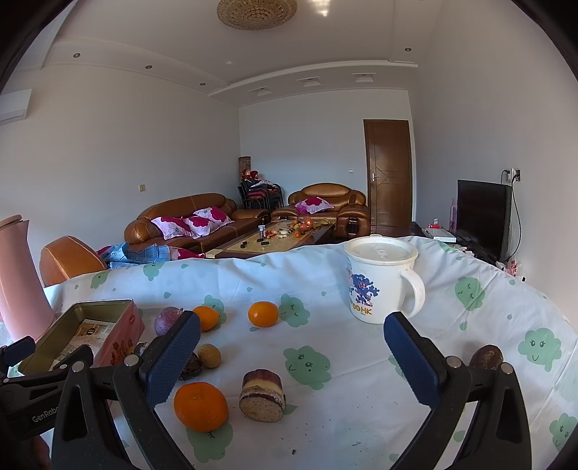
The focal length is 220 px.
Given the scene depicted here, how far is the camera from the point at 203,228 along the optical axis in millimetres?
2544

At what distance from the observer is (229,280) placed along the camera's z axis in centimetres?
34.4

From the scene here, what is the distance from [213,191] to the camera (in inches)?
146.79

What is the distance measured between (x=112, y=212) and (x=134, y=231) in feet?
1.31

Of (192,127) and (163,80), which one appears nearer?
(163,80)

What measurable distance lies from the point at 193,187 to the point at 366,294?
3.60 m

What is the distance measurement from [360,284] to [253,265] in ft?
0.59

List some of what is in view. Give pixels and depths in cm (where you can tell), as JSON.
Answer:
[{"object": "white lidded mug", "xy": [379, 278], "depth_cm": 24.4}, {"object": "dark fruit", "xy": [486, 356]}]

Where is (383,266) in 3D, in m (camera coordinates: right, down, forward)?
(0.104, 0.020, 0.238)

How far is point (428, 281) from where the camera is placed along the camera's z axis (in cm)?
31.1

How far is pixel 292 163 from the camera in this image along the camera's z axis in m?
4.22

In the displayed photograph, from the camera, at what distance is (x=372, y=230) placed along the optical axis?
12.935 ft

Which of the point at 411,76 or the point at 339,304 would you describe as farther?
the point at 411,76

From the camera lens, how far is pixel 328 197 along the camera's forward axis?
3.75 metres

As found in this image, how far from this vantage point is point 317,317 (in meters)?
0.30

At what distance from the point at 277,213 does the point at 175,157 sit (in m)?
1.89

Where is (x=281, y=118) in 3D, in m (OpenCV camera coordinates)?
(-0.200, -2.676, 4.005)

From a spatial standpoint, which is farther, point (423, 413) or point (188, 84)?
point (188, 84)
